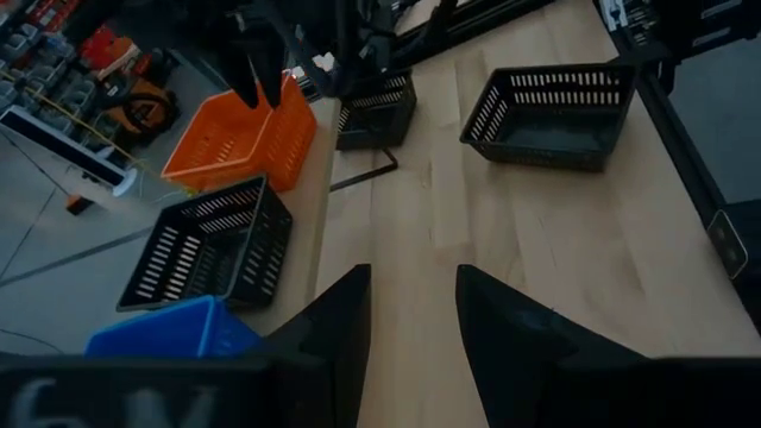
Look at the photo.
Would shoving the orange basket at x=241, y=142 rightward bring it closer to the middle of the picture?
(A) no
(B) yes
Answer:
(B)
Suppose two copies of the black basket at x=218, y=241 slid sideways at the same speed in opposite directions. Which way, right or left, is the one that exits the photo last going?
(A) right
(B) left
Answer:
(A)
